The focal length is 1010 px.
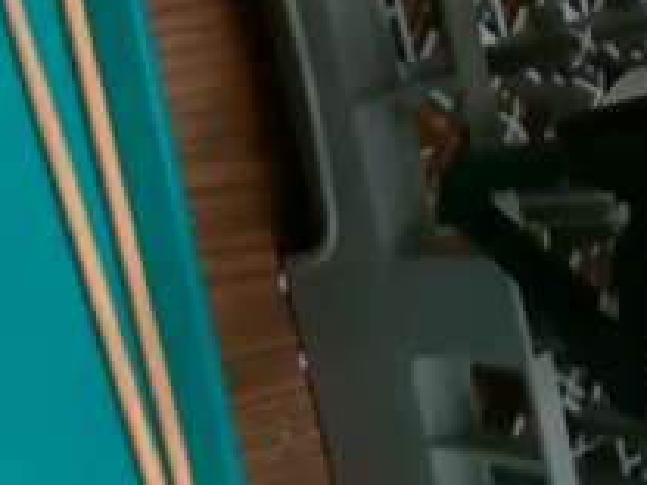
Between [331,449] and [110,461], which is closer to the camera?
[110,461]

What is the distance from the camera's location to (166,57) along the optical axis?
0.341 meters

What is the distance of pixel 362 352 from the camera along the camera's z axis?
1.114ft

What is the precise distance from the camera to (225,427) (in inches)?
13.30

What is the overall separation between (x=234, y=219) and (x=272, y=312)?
0.121ft

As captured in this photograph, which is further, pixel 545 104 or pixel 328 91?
pixel 545 104

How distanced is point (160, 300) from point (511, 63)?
0.605 feet

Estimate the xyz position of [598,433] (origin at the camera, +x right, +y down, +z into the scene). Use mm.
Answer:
(91, 65, 363)

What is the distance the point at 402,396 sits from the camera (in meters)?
0.330

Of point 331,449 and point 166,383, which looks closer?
point 166,383

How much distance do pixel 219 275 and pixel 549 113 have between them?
15.9 cm

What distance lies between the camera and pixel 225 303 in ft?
1.167

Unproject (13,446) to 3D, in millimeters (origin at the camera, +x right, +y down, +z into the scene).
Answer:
(-96, 63, 304)

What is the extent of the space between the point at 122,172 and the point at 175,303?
46 mm

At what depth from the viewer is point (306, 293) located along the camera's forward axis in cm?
35.4

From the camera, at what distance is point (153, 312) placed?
0.332 m

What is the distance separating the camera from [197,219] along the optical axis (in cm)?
34.9

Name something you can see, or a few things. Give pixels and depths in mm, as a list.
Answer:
- chopsticks [107,324]: 319 mm
